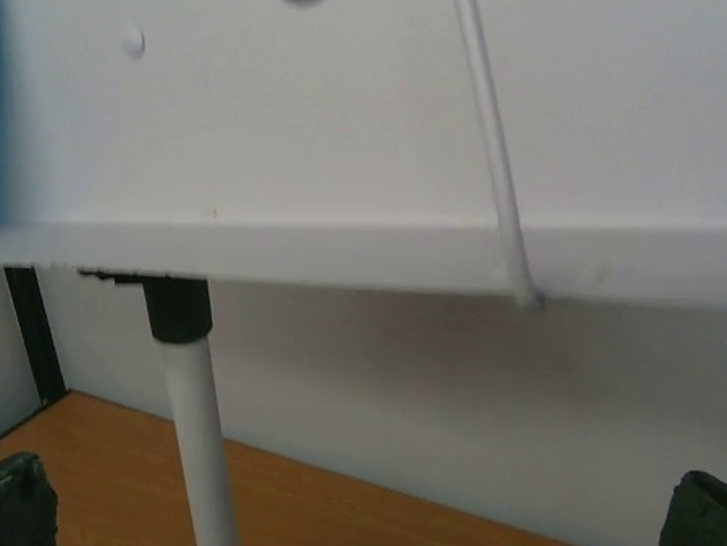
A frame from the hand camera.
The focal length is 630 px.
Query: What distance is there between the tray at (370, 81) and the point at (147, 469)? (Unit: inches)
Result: 29.9 inches
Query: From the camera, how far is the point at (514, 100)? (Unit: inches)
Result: 4.8 inches
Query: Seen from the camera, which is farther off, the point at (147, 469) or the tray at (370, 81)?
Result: the point at (147, 469)
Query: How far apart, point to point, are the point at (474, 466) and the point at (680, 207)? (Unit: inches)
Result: 24.2 inches
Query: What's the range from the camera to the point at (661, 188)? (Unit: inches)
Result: 4.5 inches
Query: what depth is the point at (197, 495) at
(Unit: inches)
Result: 11.2 inches
